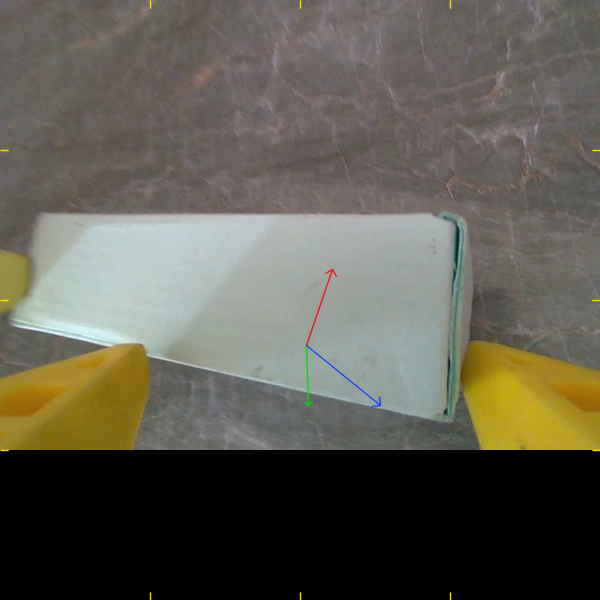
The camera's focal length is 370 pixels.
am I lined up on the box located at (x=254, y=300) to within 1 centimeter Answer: No
